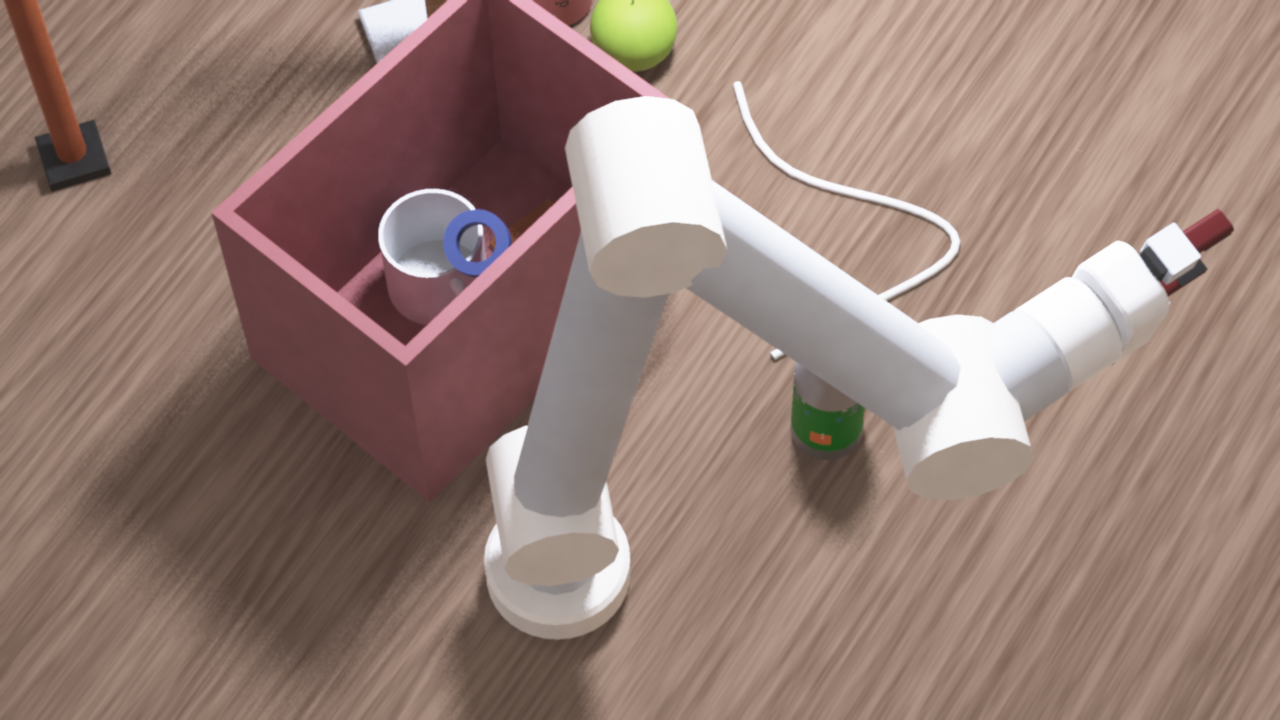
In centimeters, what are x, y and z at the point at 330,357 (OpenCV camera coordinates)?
(-23.5, -0.2, 213.9)

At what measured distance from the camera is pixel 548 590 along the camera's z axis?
2137 mm

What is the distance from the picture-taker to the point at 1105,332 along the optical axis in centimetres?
185.7

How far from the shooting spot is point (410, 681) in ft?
7.04

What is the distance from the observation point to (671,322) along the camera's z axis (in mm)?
2299

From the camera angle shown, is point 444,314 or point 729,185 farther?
point 729,185

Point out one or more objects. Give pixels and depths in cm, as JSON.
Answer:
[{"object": "mug", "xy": [424, 254], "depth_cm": 232.6}]

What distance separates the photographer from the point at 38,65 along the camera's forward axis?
2244 millimetres

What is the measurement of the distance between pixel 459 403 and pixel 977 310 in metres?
0.45

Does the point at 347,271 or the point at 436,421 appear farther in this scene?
the point at 347,271

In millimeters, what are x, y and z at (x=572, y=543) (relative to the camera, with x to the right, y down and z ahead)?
(-49, 133, 2038)

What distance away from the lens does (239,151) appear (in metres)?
2.39

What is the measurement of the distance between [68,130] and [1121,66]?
892mm

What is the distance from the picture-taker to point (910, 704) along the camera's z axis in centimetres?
213.1

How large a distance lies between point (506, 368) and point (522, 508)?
174 mm

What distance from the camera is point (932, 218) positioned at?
2.34 metres

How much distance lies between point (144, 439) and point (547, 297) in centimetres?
35.6

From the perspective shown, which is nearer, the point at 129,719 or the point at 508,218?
the point at 129,719
